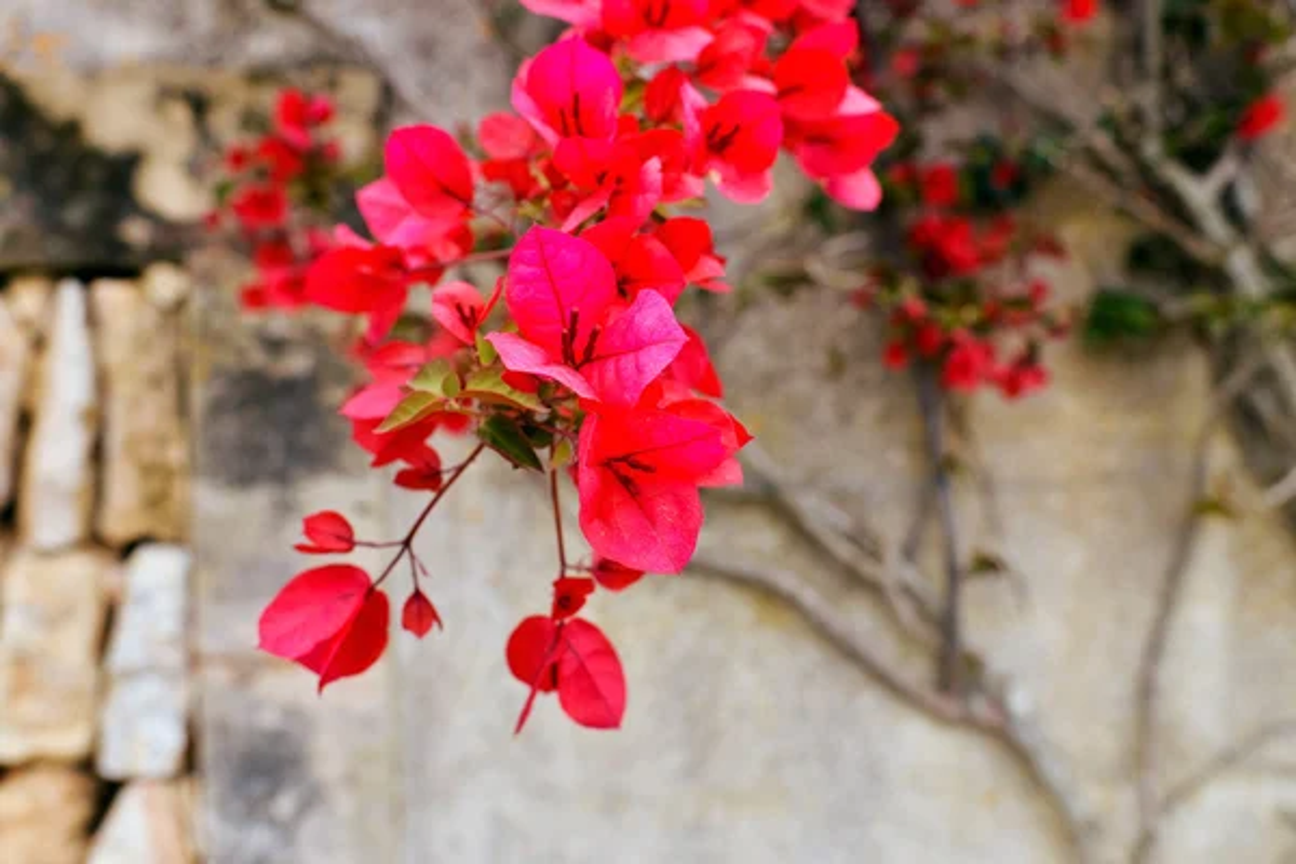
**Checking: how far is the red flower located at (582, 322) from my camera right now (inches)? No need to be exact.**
11 in

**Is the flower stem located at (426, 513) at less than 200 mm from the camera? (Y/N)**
N

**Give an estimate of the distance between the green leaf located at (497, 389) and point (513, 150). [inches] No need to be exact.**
4 in

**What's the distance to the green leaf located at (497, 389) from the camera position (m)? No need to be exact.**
0.29 m

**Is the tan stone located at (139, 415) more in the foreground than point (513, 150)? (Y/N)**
N

